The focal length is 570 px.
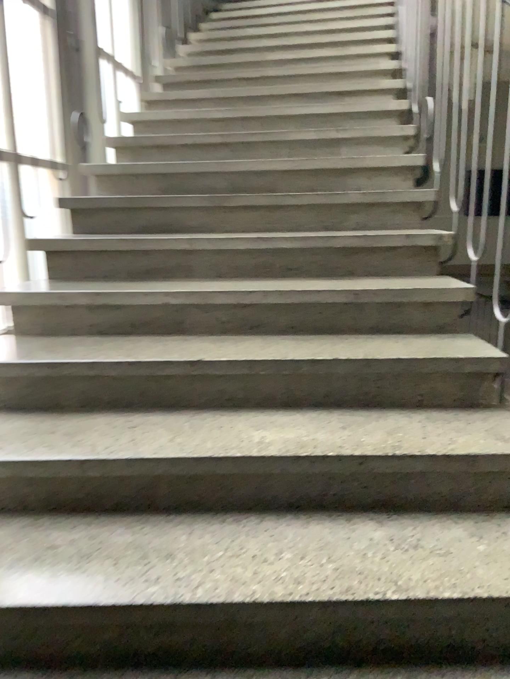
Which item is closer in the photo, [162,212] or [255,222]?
[255,222]

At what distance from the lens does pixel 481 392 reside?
1.65m

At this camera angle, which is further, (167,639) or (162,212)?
(162,212)

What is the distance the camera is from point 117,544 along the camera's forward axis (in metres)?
1.26

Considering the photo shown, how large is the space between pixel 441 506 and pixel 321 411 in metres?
0.41

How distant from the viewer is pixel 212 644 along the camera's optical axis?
3.65ft

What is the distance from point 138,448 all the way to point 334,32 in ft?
13.1

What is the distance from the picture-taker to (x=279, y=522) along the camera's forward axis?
135cm

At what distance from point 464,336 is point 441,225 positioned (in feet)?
2.25

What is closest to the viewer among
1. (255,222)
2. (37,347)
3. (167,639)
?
(167,639)

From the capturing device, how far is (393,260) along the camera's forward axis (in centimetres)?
216

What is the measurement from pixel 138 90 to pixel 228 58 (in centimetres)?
86

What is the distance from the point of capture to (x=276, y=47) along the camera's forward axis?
415 cm

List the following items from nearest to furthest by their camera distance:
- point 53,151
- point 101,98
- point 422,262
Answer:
point 422,262, point 53,151, point 101,98

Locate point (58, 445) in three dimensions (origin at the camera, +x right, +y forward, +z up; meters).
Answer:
(-0.49, 1.42, -0.29)

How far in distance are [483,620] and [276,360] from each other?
817 millimetres

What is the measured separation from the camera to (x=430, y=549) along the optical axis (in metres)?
1.23

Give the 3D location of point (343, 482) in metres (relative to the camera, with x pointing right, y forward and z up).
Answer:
(0.22, 1.39, -0.37)

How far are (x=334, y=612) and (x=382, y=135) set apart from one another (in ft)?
7.90

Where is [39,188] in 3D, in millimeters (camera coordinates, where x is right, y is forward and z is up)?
(-1045, 2771, 703)

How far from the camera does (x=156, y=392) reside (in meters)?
1.68

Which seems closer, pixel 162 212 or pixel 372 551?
pixel 372 551

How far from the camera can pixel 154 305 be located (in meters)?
1.91
